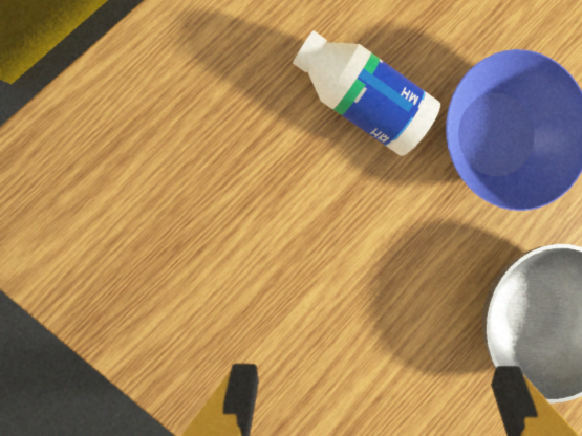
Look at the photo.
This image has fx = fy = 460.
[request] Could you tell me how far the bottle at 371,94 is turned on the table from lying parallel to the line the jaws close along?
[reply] 32 deg
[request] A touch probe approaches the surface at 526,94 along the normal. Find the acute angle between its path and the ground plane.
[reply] 42 deg
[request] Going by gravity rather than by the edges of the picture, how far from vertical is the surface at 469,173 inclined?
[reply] 39 deg
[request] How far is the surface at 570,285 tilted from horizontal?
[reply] 34 deg
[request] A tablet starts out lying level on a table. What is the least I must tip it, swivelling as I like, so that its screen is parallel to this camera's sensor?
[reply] 7 deg
